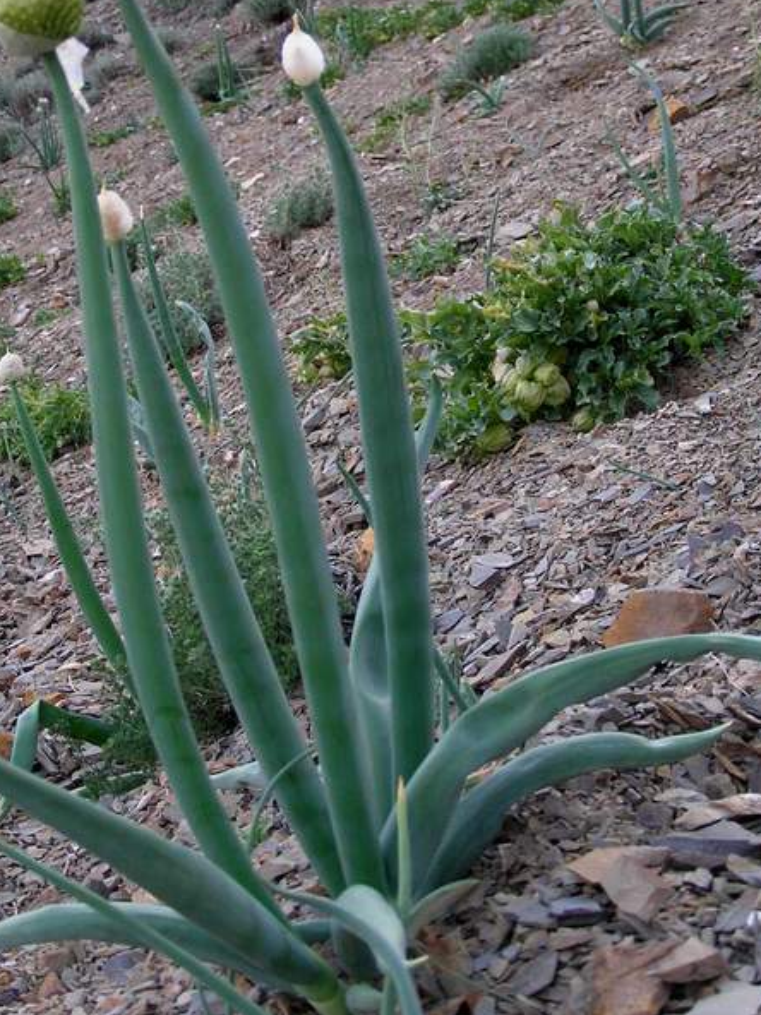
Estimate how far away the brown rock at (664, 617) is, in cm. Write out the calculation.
Edge pixels: (604, 634), (713, 616)
Actual span ≈ 21.0 cm
Apparent span = √((713 - 604)² + (634 - 616)²) = 110 px
Focal length ≈ 1430 px
Depth = focal length × actual span / apparent span = 1430 × 21.0 / 110 = 273.0 cm
